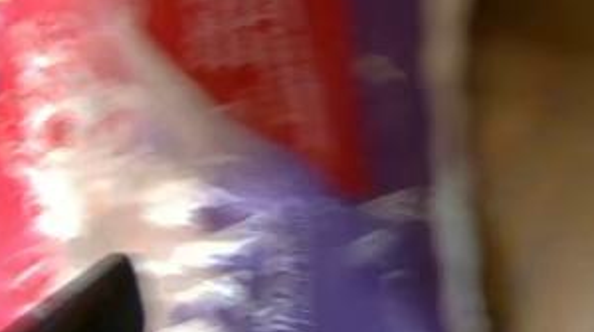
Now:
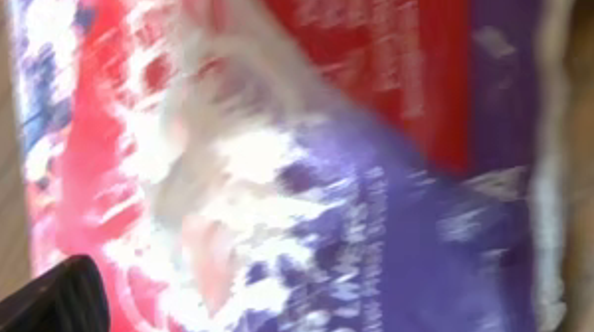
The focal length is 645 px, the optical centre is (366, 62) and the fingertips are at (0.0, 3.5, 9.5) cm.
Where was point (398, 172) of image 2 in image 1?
[311, 201]
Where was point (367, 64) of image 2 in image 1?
[262, 99]
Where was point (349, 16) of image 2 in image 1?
[239, 55]
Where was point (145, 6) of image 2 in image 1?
[40, 64]
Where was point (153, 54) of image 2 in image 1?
[51, 110]
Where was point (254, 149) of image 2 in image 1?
[165, 193]
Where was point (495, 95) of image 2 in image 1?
[389, 119]
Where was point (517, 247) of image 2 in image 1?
[421, 267]
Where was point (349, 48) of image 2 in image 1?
[243, 86]
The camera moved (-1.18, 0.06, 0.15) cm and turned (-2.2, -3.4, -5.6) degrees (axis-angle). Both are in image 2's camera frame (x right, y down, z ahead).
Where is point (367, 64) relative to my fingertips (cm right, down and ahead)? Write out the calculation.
In image 1: (262, 99)
Lens distortion: small
With the camera's turn undone = (262, 99) rotated by (2.2, 3.4, 5.6) degrees = (299, 66)
Parallax in x = 299 − 367 = -68 px
Pixels from centre = 299 − 366 = -67 px
Depth = (focal length × move right − pixels from centre × move ahead) ÷ parallax = (645 × (-1.18) − (-67) × 0.15) ÷ (-68) = (-761.1 − (-10.05)) ÷ (-68) = -751.05 ÷ (-68) = 11.0 cm
Right of the camera = (x − centre x) × depth ÷ focal length = (367 − 366) × 11.0 ÷ 645 = 0.0 cm
Down from the camera = (y − centre y) × depth ÷ focal length = (64 − 62) × 11.0 ÷ 645 = 0.0 cm
Offset = (right, down, depth) − fingertips = (0.0, 0.0, 11.0) − (0.0, 3.5, 9.5) = (0.0, -3.5, 1.5) cm
Is that point where the fingertips would close? no
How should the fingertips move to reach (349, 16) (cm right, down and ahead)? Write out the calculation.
In image 1: (239, 55)
Lens distortion: small
With the camera's turn undone = (239, 55) rotated by (2.2, 3.4, 5.6) degrees = (281, 20)
Parallax in x = 281 − 349 = -68 px
Pixels from centre = 281 − 366 = -85 px
Depth = (focal length × move right − pixels from centre × move ahead) ÷ parallax = (645 × (-1.18) − (-85) × 0.15) ÷ (-68) = (-761.1 − (-12.75)) ÷ (-68) = -748.35 ÷ (-68) = 11.0 cm
Right of the camera = (x − centre x) × depth ÷ focal length = (349 − 366) × 11.0 ÷ 645 = -0.3 cm
Down from the camera = (y − centre y) × depth ÷ focal length = (16 − 62) × 11.0 ÷ 645 = -0.8 cm
Offset = (right, down, depth) − fingertips = (-0.3, -0.8, 11.0) − (0.0, 3.5, 9.5) = (-0.3, -4.3, 1.5) cm
Is that point where the fingertips would close? no
